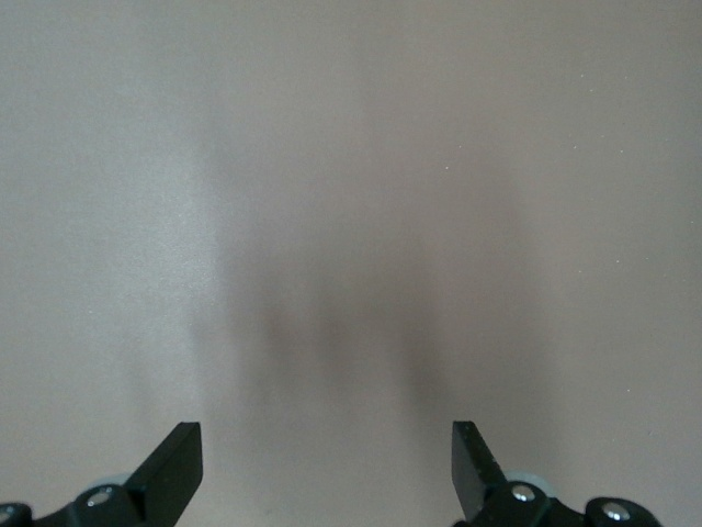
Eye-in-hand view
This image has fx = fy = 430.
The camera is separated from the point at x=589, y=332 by 32 cm.
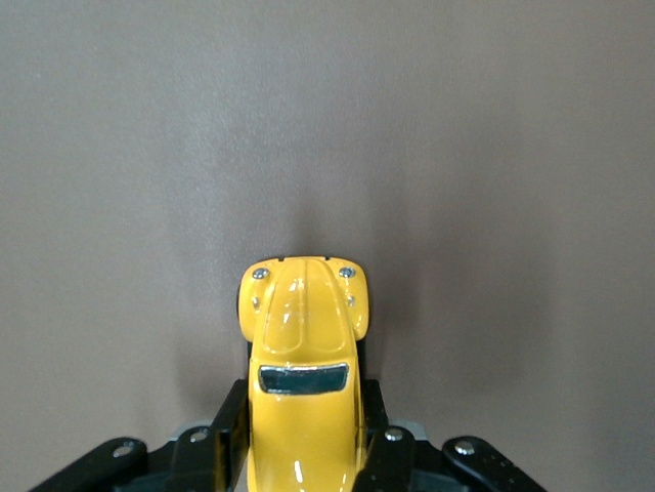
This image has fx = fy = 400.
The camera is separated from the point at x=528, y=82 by 15 cm.
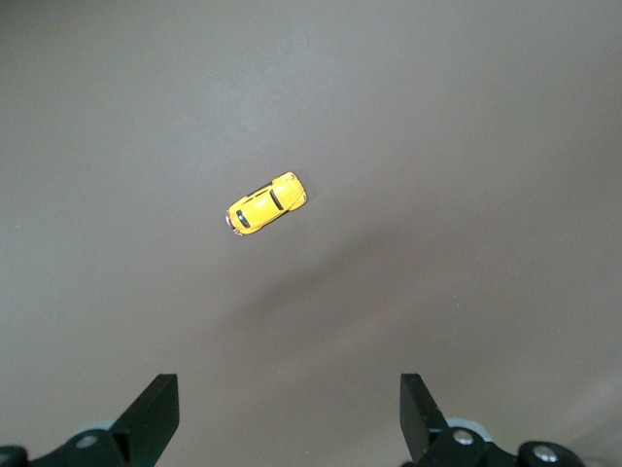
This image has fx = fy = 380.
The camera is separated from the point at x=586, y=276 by 57 cm.
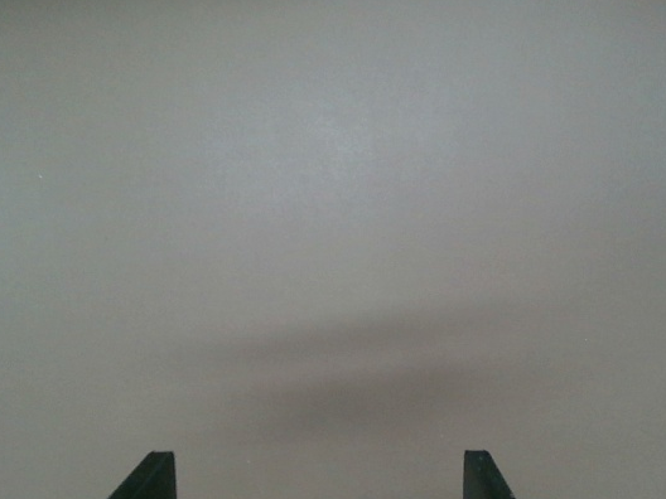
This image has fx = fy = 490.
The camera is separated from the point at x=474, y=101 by 55 cm.
